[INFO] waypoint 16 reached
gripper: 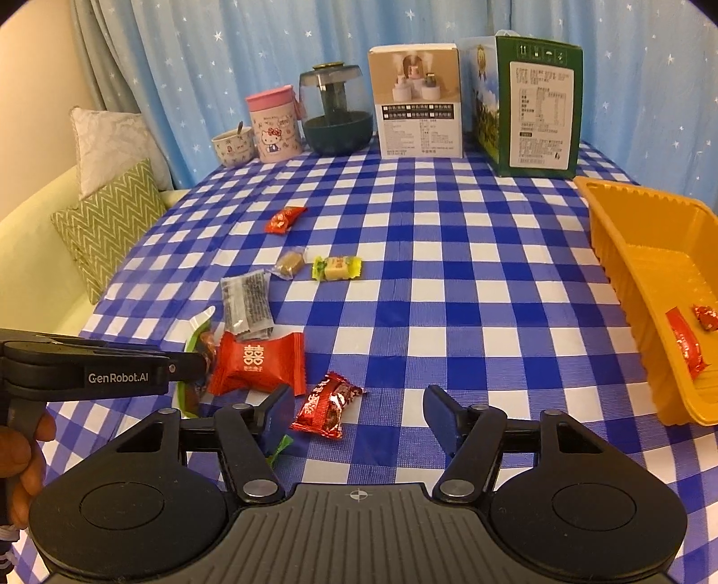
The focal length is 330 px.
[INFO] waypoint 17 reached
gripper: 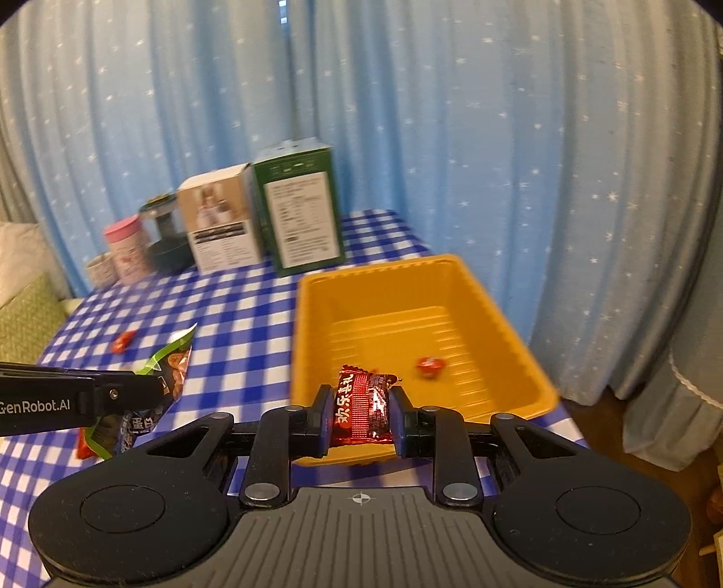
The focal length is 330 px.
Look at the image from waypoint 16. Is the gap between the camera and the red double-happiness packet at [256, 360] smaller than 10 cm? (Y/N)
N
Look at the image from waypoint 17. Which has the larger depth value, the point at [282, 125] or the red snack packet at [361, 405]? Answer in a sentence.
The point at [282, 125] is deeper.
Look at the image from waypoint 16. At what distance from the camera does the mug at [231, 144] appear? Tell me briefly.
56.0 cm, roughly.
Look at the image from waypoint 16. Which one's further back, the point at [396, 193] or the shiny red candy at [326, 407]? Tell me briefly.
Probably the point at [396, 193].
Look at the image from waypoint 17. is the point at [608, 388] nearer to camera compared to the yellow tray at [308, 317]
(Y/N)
N
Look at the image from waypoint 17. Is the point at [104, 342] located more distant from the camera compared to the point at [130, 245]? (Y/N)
N
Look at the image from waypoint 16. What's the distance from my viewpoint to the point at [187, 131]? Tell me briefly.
Roughly 98.3 cm from the viewpoint.
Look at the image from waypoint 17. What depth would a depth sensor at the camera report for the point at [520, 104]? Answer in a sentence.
It's about 64.2 cm away.
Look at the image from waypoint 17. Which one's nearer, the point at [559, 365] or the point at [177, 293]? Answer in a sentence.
The point at [177, 293] is closest.
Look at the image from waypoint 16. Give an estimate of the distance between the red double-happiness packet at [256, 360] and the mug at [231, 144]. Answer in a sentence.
The distance is about 52.1 cm.
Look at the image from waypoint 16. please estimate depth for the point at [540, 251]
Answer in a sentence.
That's 29.3 cm.
